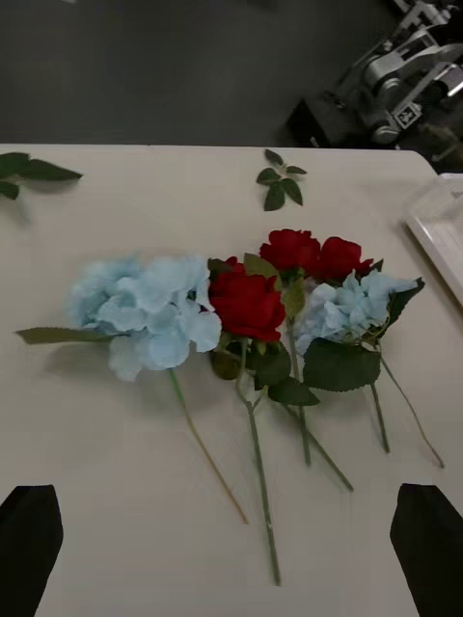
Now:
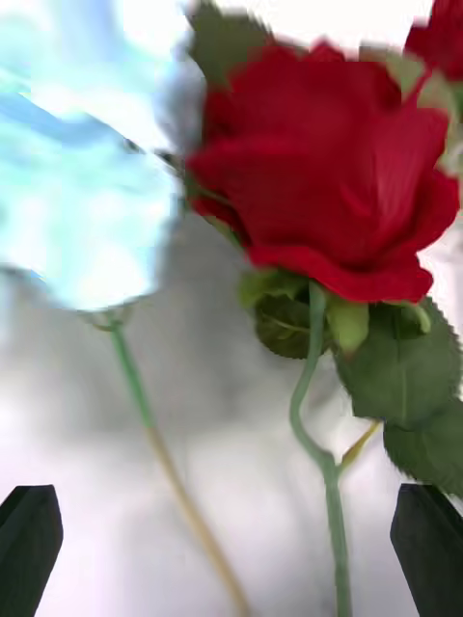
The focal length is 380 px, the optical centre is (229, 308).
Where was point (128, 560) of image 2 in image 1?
[173, 462]
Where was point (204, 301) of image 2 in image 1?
[189, 356]
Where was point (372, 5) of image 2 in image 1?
[244, 222]
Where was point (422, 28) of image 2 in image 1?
[266, 245]
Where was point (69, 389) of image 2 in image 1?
[139, 394]
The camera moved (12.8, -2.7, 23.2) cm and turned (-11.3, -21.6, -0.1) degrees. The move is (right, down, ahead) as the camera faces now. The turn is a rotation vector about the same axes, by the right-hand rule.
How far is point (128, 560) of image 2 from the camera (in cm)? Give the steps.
Same point in image 1: (173, 462)
Lens distortion: small
With the camera's turn undone = (173, 462) rotated by (11.3, 21.6, 0.1) degrees = (318, 381)
Disparity in x = 318 − 128 = 190 px
Pixels from centre = 318 − 229 = 89 px
Depth = (focal length × move right − pixels from centre × move ahead) ÷ disparity = (380 × 12.8 − 89 × 23.2) ÷ 190 = (4864 − 2064.8) ÷ 190 = 2799.2 ÷ 190 = 14.7 cm
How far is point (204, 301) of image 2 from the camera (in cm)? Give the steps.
Same point in image 1: (189, 356)
Lens distortion: small
With the camera's turn undone = (189, 356) rotated by (11.3, 21.6, 0.1) degrees = (335, 280)
Disparity in x = 335 − 204 = 131 px
Pixels from centre = 335 − 229 = 106 px
Depth = (focal length × move right − pixels from centre × move ahead) ÷ disparity = (380 × 12.8 − 106 × 23.2) ÷ 131 = (4864 − 2459.2) ÷ 131 = 2404.8 ÷ 131 = 18.4 cm
